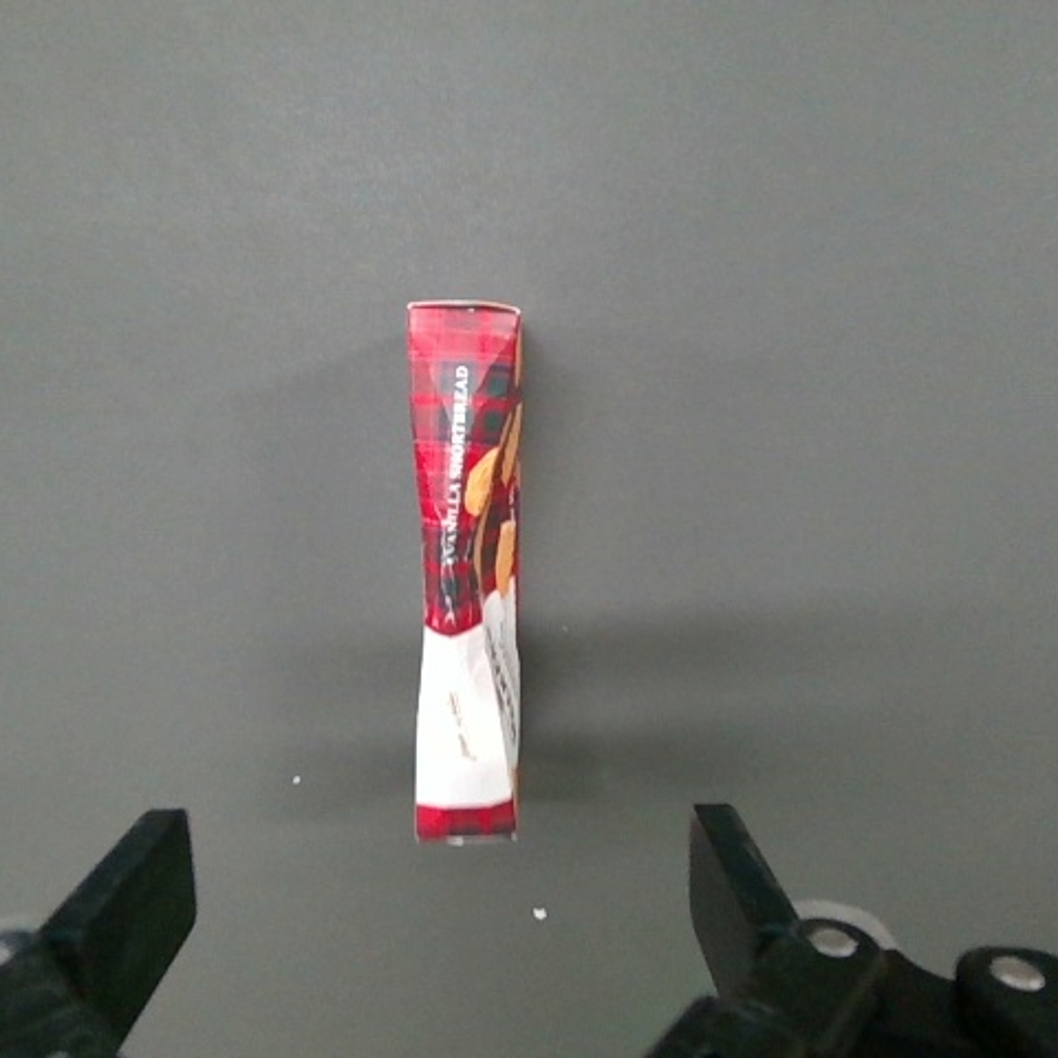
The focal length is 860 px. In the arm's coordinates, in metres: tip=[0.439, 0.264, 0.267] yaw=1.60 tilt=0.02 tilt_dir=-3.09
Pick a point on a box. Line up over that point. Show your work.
Box: pixel (466, 574)
Where the gripper would land: (463, 617)
Error right in the image ≈ 0.001 m
Error up in the image ≈ 0.016 m
Image right, in the arm's axes = (cos(yaw), sin(yaw)) = (cos(1.60), sin(1.60)) = (-0.029, 1.000)
Image up, in the arm's axes = (-sin(yaw), cos(yaw)) = (-1.000, -0.029)
Move = error right × image right + error up × image up = 0.001 × (-0.029, 1.000) + 0.016 × (-1.000, -0.029) = (-0.016, 0.001) m
Target = tip + move = (0.439, 0.264) + (-0.016, 0.001) = (0.423, 0.265) m
Length of the move = √((-0.016)² + 0.001²) = 0.016 m
Already lined up (within 0.02 m)? 0.016 < 0.02, so yes
